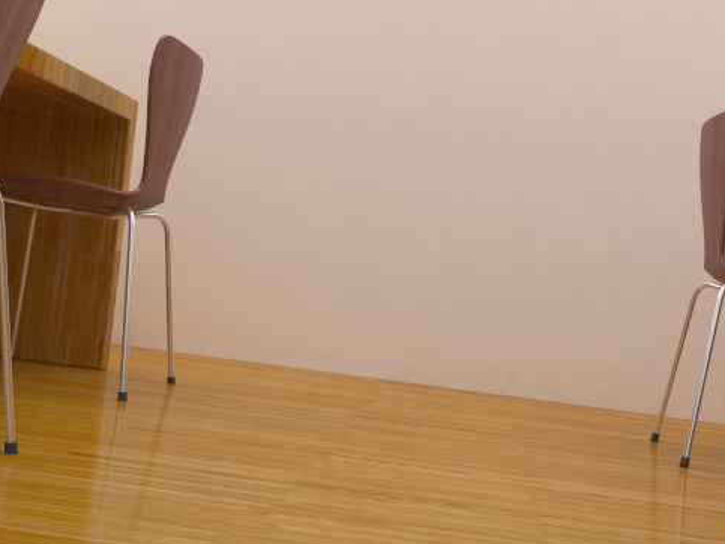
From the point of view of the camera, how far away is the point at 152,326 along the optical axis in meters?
3.74

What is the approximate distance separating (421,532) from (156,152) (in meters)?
1.27

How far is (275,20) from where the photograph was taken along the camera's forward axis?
3.72m

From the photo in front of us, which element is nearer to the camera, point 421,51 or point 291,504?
point 291,504

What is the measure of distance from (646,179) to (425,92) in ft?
2.13

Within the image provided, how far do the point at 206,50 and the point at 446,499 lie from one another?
7.21ft

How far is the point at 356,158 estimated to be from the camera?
370 cm

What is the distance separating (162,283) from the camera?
3.74m

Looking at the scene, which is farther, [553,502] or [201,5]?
[201,5]

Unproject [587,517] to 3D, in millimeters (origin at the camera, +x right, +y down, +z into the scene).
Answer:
(309, 337, 1809)

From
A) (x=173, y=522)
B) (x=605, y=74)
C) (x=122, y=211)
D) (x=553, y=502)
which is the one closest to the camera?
(x=173, y=522)

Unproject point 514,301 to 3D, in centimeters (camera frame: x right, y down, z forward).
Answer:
(42, 8, 366)

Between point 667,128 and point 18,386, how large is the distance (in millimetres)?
1960

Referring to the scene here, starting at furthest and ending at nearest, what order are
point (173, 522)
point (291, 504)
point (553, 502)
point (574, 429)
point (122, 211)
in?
point (574, 429)
point (122, 211)
point (553, 502)
point (291, 504)
point (173, 522)

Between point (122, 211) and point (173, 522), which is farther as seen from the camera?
point (122, 211)

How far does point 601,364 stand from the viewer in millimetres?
3640

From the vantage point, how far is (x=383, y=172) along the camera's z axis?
12.1 feet

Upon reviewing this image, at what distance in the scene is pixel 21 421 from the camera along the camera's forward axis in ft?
6.73

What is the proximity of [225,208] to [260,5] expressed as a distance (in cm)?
57

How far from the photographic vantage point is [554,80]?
3.65m

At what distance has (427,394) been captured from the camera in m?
3.38

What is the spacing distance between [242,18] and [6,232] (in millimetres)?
1061

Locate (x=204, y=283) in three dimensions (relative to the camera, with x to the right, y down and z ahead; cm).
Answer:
(-44, 3, 373)
